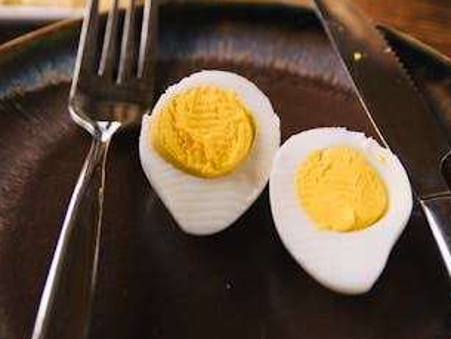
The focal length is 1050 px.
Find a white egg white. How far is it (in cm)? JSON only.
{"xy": [222, 190], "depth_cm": 32.2}
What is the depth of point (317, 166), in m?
0.326
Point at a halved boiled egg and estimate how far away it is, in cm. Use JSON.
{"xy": [339, 205], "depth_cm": 31.7}
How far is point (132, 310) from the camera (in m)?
0.308
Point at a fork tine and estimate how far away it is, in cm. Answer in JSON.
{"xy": [89, 30], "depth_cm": 36.3}
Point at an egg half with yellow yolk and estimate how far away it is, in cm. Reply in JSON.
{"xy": [209, 148], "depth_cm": 32.7}
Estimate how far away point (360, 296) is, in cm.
30.9
